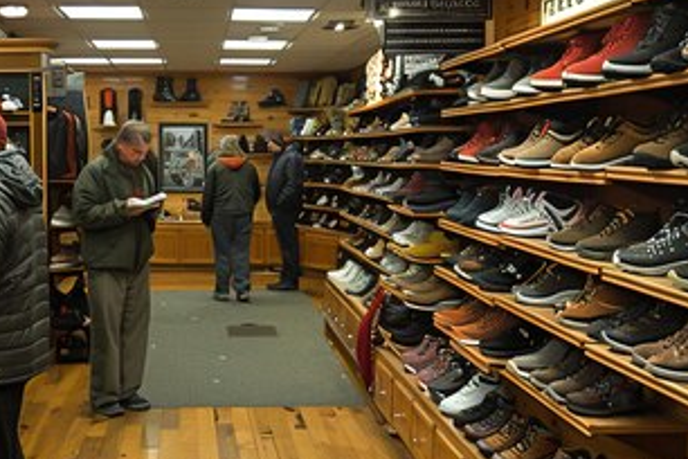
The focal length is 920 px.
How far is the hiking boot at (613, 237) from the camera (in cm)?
293.0
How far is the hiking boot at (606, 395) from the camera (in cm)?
289.5
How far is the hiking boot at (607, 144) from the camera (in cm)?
286.1
